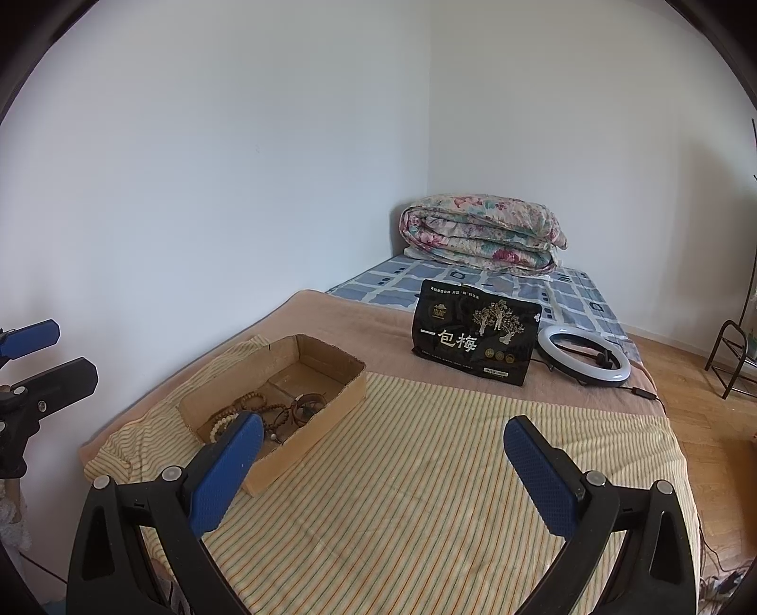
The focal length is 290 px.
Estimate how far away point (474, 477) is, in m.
0.323
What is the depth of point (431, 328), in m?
0.551
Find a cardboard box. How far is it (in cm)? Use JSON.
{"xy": [295, 366], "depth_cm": 51.8}
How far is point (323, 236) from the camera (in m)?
0.872
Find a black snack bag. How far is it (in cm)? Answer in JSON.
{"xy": [471, 329], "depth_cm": 51.9}
